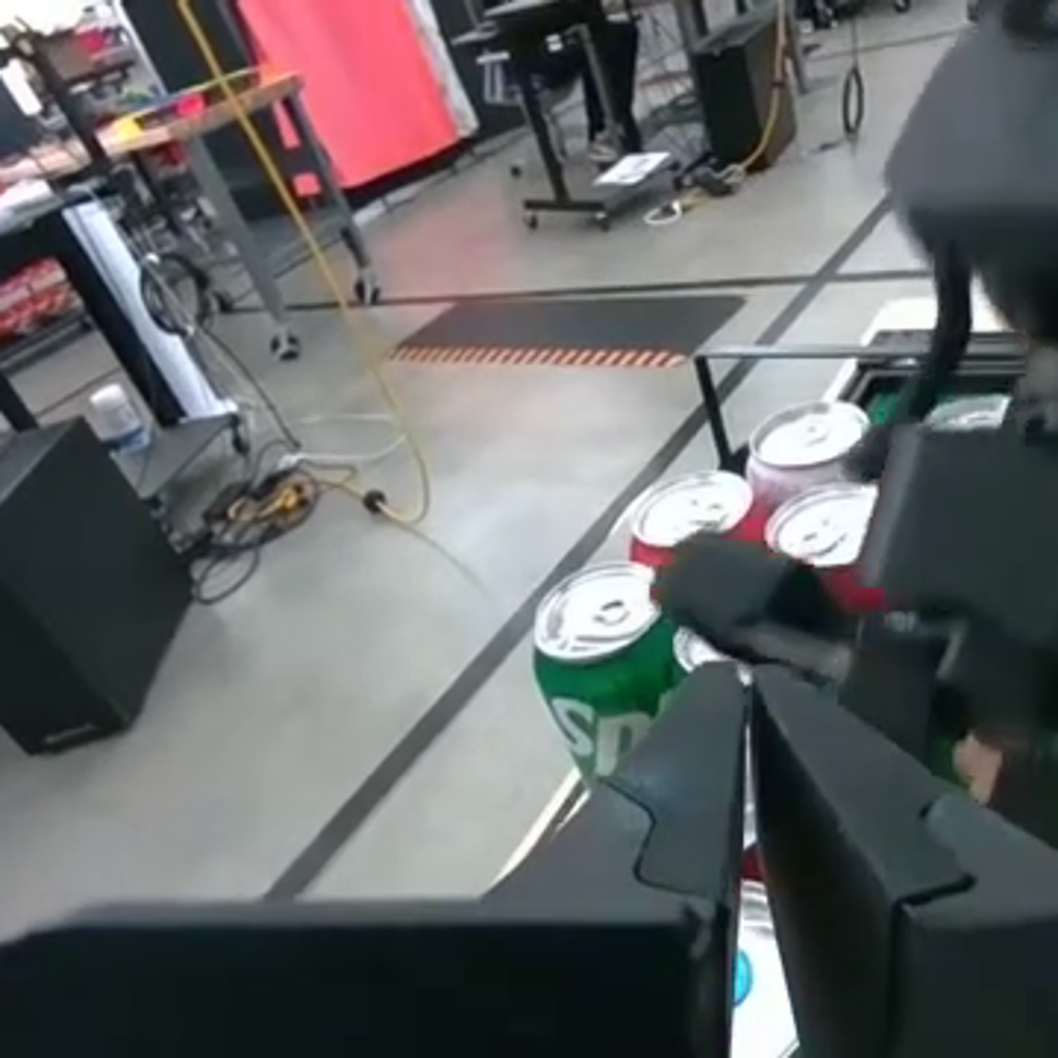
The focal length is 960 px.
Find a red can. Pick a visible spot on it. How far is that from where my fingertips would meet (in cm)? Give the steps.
Where the fingertips would meet: pixel (746, 704), depth: about 11.0 cm
Red can: pixel (692, 504), depth: about 40.5 cm
Forward = object depth - fingertip depth = 40.5 - 11.0 = 29.5 cm
Right of the fingertips: about 0.4 cm
Down from the fingertips: about -3.3 cm
Total distance = sqrt(forward^2 + right^2 + down^2) = sqrt(29.5^2 + 0.4^2 + (-3.3)^2) = 29.7 cm
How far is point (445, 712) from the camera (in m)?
1.887
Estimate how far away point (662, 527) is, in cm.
39.8
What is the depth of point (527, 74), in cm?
400.7
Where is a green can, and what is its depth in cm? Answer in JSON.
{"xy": [606, 674], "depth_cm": 34.6}
